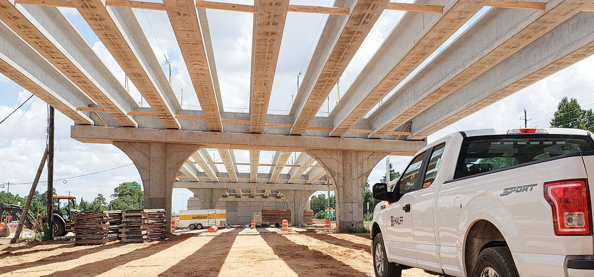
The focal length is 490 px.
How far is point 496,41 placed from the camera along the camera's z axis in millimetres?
12031

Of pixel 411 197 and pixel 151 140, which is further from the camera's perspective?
pixel 151 140

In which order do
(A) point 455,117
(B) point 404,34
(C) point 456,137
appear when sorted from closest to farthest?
(C) point 456,137 < (B) point 404,34 < (A) point 455,117

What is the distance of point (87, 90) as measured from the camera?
16407 mm

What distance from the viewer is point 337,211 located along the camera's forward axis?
27.8 m

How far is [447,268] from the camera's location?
210 inches

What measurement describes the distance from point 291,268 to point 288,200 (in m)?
49.7

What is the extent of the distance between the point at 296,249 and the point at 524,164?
12.7 m

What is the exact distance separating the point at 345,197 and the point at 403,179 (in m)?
20.4

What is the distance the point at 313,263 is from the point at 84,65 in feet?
30.6

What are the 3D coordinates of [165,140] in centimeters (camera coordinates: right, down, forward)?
(-664, 10, 2447)

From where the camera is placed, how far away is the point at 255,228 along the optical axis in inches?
1955

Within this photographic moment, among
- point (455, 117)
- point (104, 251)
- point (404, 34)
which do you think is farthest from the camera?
point (455, 117)

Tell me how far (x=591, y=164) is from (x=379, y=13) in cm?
722

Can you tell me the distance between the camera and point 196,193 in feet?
186

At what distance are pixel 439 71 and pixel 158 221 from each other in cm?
1430

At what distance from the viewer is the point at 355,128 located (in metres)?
25.5

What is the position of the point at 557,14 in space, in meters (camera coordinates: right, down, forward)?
(5.24, -2.50, 10.09)

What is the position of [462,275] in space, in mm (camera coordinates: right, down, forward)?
(1681, 1401, 5019)

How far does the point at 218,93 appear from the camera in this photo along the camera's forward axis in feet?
62.4

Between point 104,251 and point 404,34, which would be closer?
point 404,34

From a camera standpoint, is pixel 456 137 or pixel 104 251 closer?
pixel 456 137

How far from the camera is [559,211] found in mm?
3513
